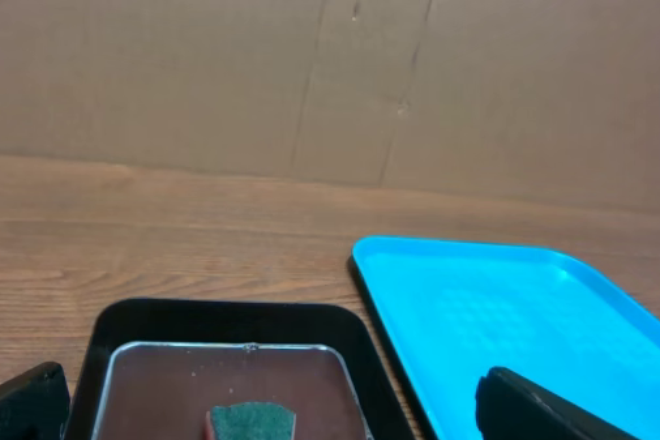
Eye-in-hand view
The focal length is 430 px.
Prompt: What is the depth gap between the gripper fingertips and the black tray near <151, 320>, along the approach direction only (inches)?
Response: I'd say 6.9 inches.

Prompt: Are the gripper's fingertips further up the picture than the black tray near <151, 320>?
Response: No.

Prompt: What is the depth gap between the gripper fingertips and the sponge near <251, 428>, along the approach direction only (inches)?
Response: I'd say 3.8 inches.

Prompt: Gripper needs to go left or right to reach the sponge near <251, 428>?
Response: Left, no doubt.

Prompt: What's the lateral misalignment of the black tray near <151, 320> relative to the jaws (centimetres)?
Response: 8.8 centimetres left, roughly.

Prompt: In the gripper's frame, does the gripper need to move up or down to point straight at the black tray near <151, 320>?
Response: It's down.

